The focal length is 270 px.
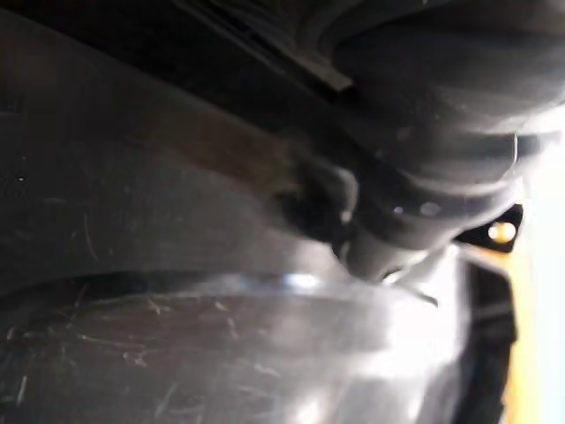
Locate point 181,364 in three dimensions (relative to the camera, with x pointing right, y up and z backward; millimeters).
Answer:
(-40, -52, -98)

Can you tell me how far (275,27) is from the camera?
77 mm

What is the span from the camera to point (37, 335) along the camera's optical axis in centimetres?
7.9

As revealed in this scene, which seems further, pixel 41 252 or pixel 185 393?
pixel 185 393

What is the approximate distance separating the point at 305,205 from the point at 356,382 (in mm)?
102

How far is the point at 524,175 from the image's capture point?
0.063 m

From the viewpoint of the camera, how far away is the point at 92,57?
0.247 feet

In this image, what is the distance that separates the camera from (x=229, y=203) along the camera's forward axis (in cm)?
9.7

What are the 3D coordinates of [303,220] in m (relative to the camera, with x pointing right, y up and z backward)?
(0.005, 0.000, -0.110)

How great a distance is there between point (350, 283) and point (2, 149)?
0.127 meters

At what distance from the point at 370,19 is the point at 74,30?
3.05 inches

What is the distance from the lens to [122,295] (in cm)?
8.9

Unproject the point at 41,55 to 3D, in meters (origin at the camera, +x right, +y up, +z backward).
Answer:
(-0.066, 0.044, -0.070)

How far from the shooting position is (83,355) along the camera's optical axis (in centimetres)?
8.6

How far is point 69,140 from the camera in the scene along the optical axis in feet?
0.250

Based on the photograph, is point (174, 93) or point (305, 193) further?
point (305, 193)

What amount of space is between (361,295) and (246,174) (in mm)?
81

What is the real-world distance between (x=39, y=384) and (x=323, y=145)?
0.119m

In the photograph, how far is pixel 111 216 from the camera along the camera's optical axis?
82mm

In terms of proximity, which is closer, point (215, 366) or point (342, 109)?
point (342, 109)

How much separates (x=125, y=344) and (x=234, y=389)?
0.148 ft
